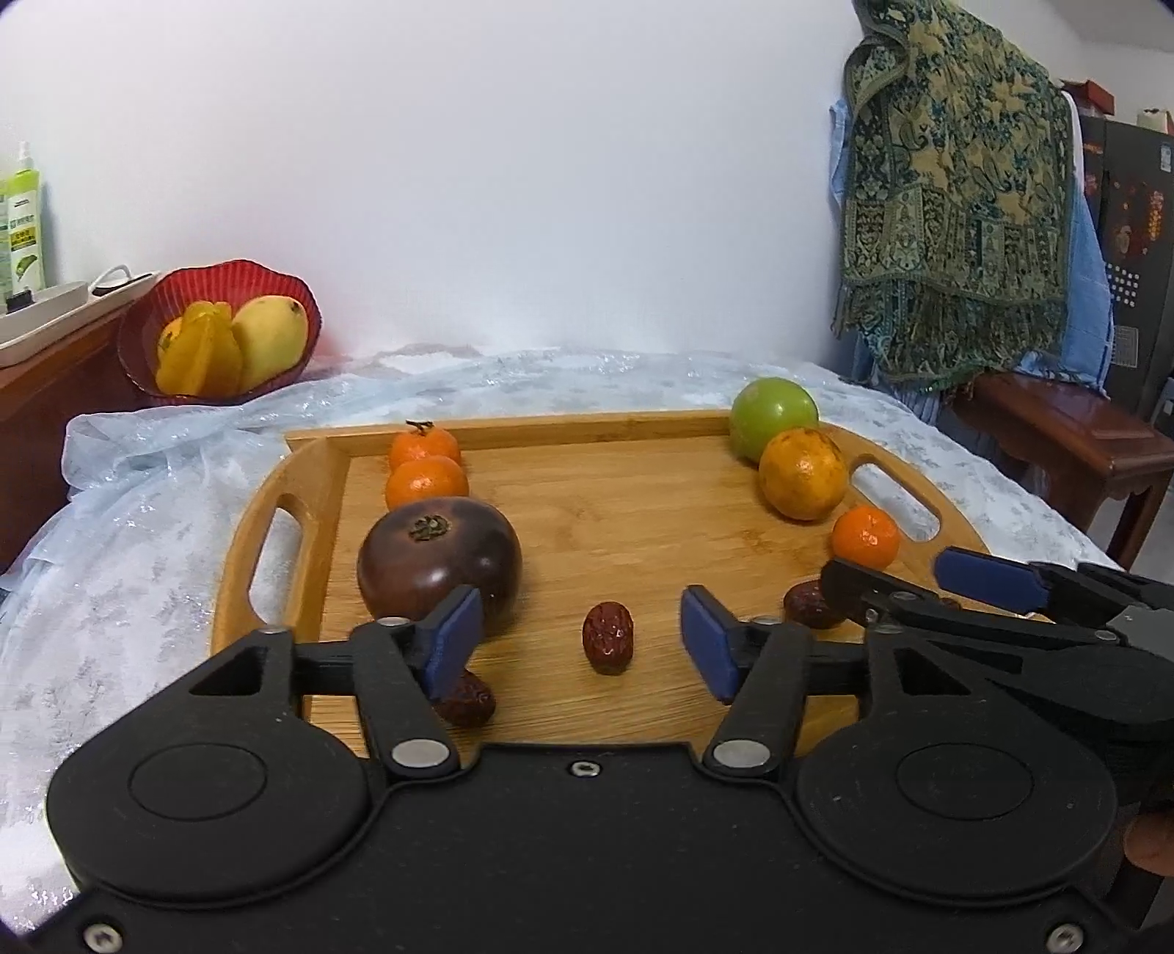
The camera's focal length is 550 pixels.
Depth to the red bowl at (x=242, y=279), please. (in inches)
19.1 inches
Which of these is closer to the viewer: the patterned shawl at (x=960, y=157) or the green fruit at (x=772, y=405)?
the green fruit
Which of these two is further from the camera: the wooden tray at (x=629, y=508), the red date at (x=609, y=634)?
the wooden tray
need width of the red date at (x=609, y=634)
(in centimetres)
1.9 centimetres
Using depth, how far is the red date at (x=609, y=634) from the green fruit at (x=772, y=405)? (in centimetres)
19.1 centimetres
